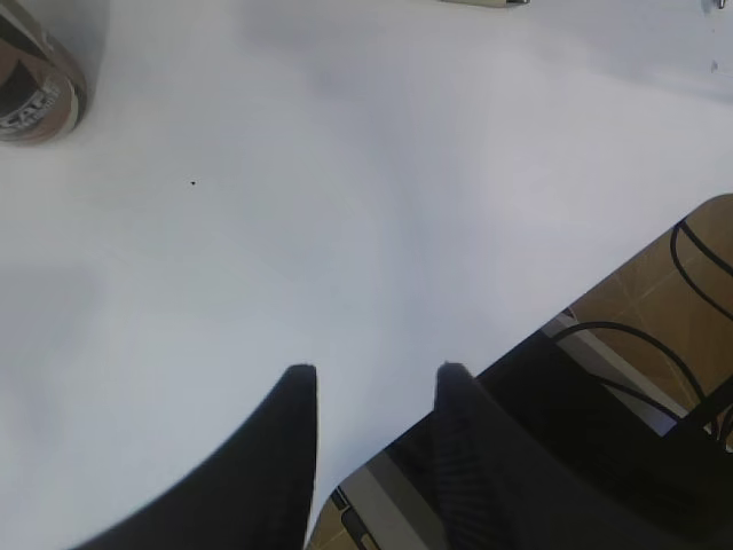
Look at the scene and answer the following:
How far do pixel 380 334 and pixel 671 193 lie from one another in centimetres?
21.7

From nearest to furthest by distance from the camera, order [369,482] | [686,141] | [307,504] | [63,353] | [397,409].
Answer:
[307,504] → [63,353] → [397,409] → [686,141] → [369,482]

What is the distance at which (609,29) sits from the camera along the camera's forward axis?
0.37m

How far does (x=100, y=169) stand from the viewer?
0.31m

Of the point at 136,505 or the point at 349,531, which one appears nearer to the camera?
the point at 136,505

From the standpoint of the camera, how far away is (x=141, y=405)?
0.32 meters

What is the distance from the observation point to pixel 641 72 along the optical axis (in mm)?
372

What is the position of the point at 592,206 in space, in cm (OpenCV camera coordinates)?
(14.6, -3.2, 36.8)

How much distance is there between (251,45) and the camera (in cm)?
32.5

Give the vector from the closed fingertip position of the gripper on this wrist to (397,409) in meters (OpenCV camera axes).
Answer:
(0.017, 0.063, 0.226)

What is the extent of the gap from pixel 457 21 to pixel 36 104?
0.24 meters

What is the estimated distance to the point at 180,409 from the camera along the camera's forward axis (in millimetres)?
322

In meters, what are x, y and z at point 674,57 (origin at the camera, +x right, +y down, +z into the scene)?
(0.203, -0.131, 0.376)

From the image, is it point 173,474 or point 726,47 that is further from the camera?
point 726,47

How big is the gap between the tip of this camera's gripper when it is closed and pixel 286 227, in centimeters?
22.2

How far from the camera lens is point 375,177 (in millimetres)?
340

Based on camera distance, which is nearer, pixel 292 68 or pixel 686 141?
pixel 292 68

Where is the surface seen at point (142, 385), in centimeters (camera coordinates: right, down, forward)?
(-12.6, 7.3, 31.8)

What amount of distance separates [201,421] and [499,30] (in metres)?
0.30

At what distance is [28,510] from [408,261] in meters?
0.25

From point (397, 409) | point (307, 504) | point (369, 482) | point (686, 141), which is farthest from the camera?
point (369, 482)

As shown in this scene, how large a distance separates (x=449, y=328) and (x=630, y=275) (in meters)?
1.09

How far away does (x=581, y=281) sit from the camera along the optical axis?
0.37 metres

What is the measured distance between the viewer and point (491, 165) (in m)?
0.35

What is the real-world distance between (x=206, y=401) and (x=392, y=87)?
0.704ft

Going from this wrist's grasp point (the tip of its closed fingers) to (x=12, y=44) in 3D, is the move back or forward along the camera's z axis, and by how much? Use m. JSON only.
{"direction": "forward", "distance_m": 0.099}

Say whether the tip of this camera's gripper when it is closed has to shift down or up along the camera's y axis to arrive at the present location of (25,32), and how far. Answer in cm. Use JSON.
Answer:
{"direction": "up", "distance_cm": 12.2}
